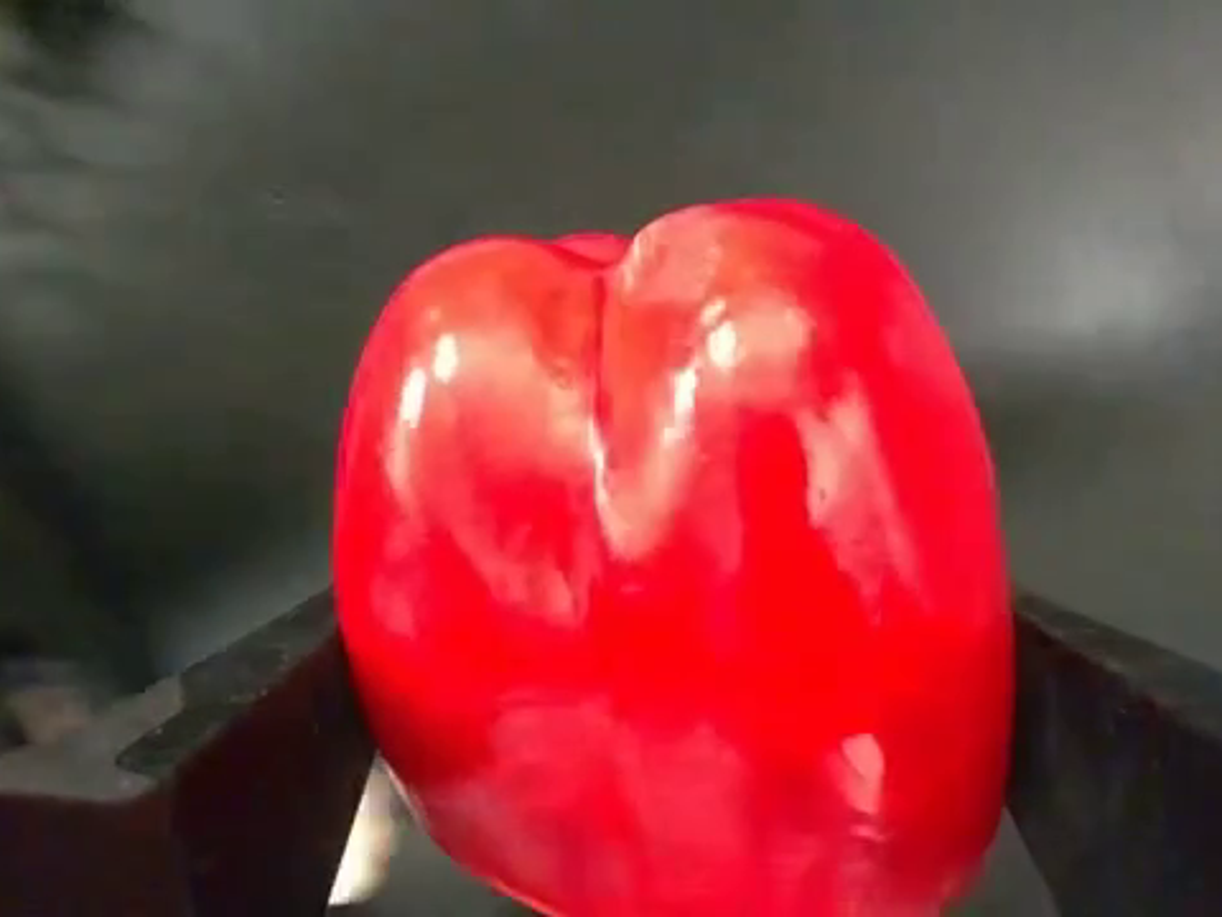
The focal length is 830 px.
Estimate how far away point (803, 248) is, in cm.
7.7
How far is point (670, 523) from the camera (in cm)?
7.2
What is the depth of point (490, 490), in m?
0.077
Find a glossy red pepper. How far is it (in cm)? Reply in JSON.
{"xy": [675, 620], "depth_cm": 7.3}
